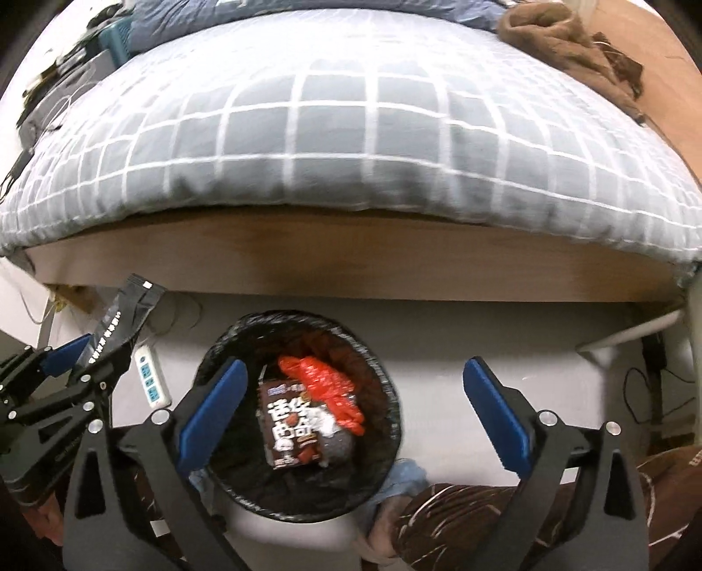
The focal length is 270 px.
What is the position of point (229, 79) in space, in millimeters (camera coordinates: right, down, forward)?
(-107, -173, 158)

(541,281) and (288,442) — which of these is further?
(288,442)

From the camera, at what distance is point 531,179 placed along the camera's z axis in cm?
15.9

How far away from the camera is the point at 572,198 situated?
6.29 inches

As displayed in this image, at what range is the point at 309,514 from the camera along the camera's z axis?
0.776 feet

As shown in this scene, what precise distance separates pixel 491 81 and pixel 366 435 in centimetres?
47.4

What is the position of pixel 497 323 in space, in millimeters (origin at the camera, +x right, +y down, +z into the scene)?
(355, 92, 614)

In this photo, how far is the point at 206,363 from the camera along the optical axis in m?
0.32

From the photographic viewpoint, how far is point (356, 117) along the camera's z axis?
145 mm

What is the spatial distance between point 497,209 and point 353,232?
12.4 cm

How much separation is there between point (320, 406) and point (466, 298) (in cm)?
29.0

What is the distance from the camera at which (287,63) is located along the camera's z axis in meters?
0.16

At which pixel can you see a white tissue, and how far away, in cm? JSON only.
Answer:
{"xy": [323, 424], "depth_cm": 41.2}

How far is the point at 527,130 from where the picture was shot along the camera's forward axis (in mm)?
155

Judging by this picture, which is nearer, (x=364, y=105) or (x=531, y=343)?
(x=364, y=105)

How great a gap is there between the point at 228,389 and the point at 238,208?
0.17 meters

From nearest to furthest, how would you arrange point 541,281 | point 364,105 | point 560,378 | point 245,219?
point 364,105, point 245,219, point 541,281, point 560,378

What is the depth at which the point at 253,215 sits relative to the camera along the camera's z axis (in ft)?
0.71
